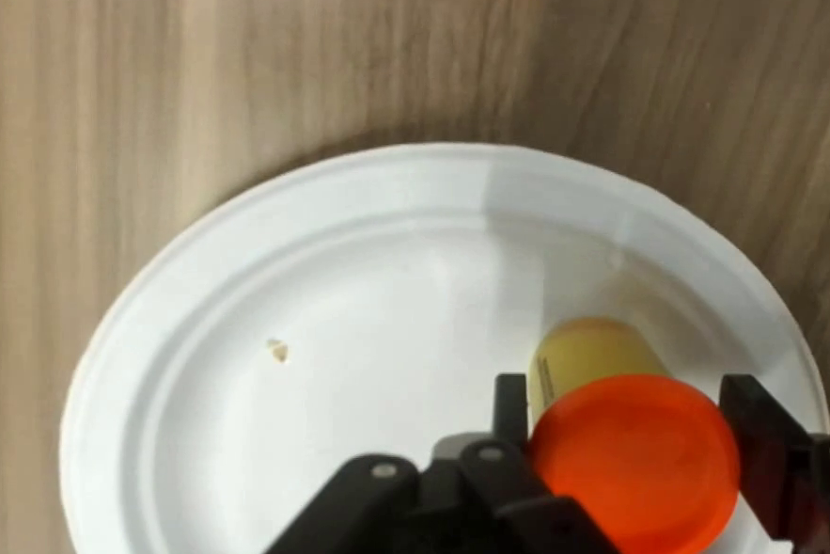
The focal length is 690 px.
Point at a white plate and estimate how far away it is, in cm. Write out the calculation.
Position in the image: (329, 383)
Edge pixels: (61, 469), (731, 244)
Span in the image = sqrt((731 - 61)^2 + (469 - 244)^2) = 707 px
Actual span ≈ 18.7 cm
Distance = focal length * actual span / span in the image = 690 * 18.7 / 707 = 18.3 cm
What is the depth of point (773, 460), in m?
0.137
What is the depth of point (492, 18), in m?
0.164
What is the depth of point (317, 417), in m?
0.206
